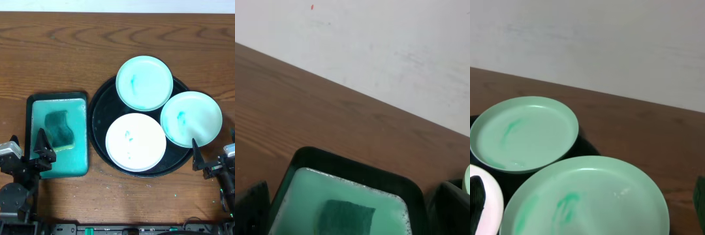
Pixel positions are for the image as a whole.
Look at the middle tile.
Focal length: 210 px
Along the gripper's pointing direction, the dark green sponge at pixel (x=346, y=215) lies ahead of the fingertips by 0.112 m.
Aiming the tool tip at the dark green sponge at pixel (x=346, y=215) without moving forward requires 0.007 m to the left and 0.153 m down.
